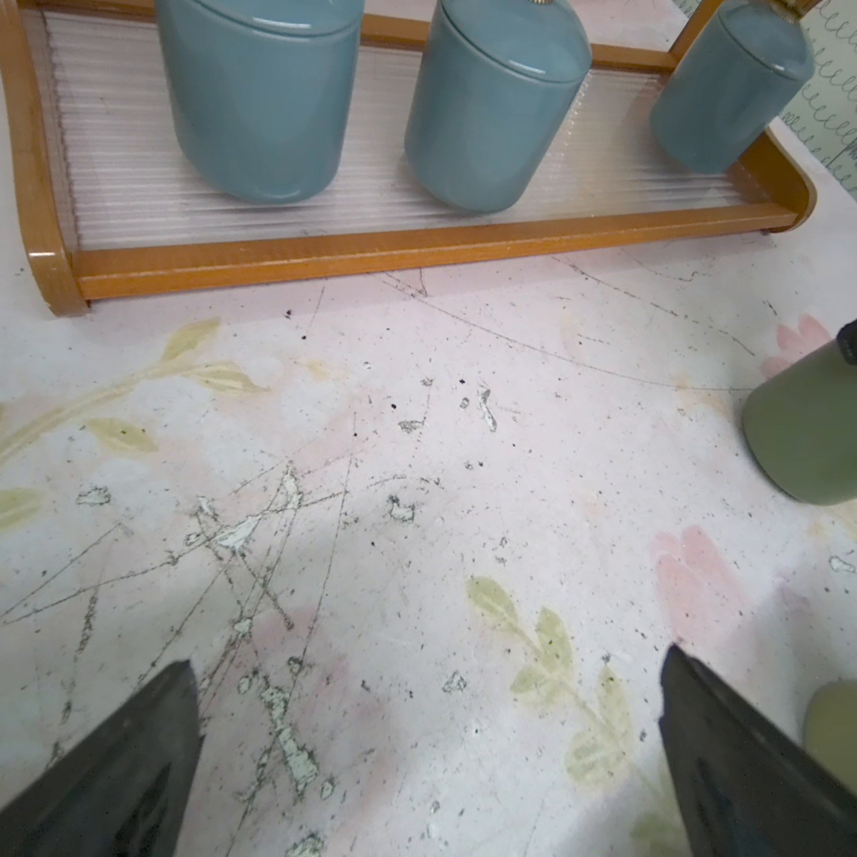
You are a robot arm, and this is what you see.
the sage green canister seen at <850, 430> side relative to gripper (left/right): Right
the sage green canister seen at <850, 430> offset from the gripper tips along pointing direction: 0.141 meters
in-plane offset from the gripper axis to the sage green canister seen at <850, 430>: Right: 0.201 meters; down: 0.022 meters
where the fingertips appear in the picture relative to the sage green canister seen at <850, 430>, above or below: Below
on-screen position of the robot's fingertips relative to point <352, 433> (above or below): Below
